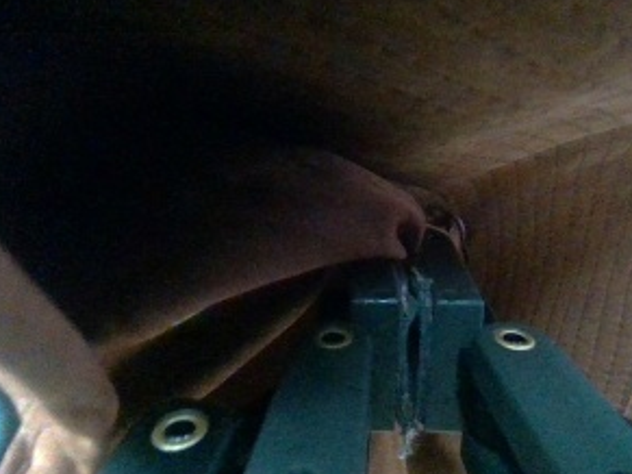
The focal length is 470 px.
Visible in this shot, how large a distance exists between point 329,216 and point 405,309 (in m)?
0.026

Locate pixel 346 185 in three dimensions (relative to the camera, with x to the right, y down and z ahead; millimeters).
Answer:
(7, -11, 103)

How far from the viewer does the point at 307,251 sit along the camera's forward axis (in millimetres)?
93

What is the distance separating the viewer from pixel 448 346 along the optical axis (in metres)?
0.082

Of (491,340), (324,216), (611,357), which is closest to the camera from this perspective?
(491,340)

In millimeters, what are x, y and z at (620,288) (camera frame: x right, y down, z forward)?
(85, 14, 126)

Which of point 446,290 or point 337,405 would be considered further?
point 446,290

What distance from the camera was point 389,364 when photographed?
3.33 inches

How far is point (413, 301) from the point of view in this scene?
84 millimetres

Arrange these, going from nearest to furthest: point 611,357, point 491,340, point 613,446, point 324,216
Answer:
point 613,446, point 491,340, point 324,216, point 611,357

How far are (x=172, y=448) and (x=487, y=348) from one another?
0.048 metres

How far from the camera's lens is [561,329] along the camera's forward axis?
136 millimetres

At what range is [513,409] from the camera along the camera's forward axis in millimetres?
60

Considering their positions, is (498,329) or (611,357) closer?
(498,329)

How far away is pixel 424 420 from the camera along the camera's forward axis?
8.7 centimetres

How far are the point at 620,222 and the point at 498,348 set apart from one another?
0.254 ft

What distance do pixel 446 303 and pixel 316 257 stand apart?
2.7 centimetres

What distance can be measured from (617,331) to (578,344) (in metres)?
0.011

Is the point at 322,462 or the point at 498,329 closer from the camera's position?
the point at 322,462

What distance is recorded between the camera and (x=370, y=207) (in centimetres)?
10.2

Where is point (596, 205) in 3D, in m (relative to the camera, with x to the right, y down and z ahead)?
(0.076, -0.009, 0.124)

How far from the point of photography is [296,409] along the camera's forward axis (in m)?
0.061

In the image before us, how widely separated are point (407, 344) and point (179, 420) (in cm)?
4.2
